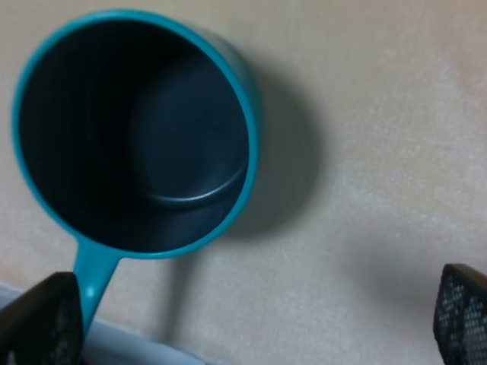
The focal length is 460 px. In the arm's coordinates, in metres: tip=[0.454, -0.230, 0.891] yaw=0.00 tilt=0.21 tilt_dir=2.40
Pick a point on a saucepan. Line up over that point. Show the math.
Saucepan: pixel (128, 129)
Where the gripper would land: (281, 169)
Gap right in the picture ≈ -0.089 m
Gap up in the picture ≈ 0.020 m
Picture right, in the arm's axes = (cos(yaw), sin(yaw)) = (cos(0.00), sin(0.00)) = (1.000, 0.000)
Picture up, in the arm's axes = (-sin(yaw), cos(yaw)) = (0.000, 1.000)
Move = gap right × picture right + gap up × picture up = -0.089 × (1.000, 0.000) + 0.020 × (0.000, 1.000) = (-0.089, 0.020) m
Target = tip + move = (0.454, -0.230) + (-0.089, 0.020) = (0.365, -0.210) m
Length of the move = √((-0.089)² + 0.020²) = 0.091 m
Already lined up (within 0.02 m)? 0.091 ≥ 0.02, so no
